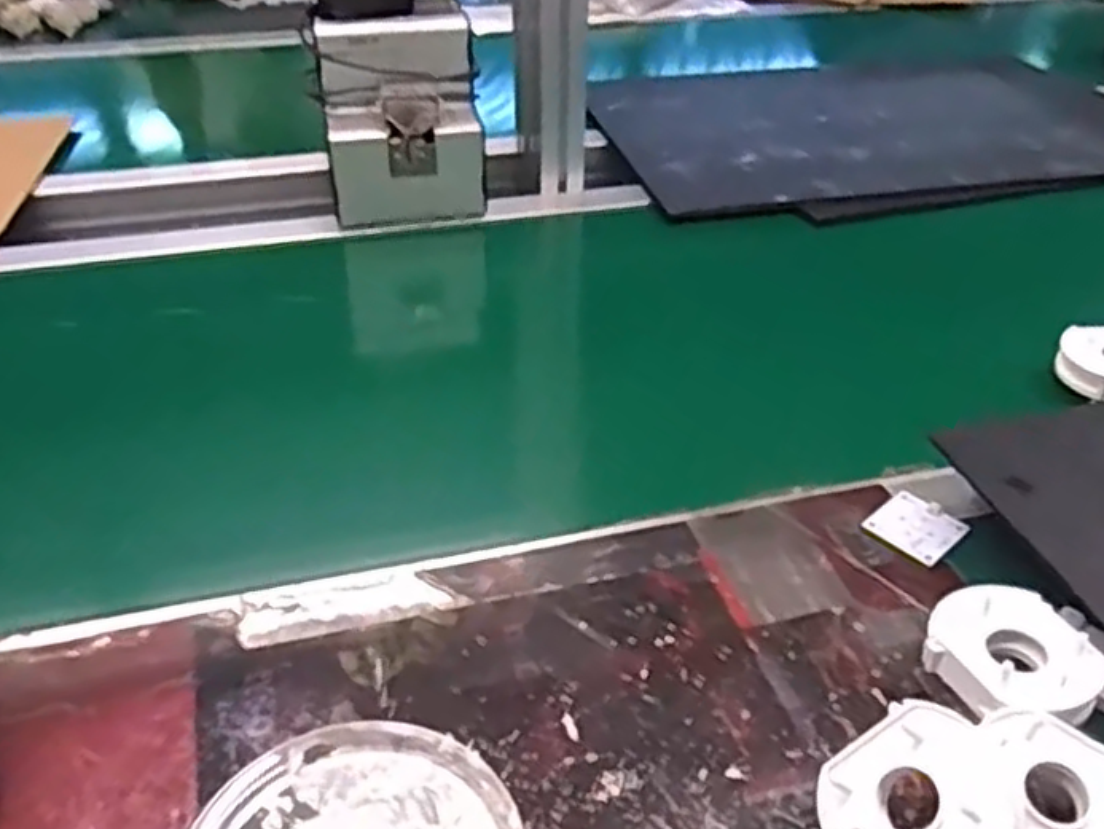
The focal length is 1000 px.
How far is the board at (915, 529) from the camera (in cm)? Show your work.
Endpoints: (881, 505), (953, 549)
Real size ≈ 4.6 cm
Size in pixels = √((953 − 881)² + (549 − 505)²) = 84 px
Depth = focal length × real size / size in pixels = 1000 × 4.6 / 84 = 54.8 cm
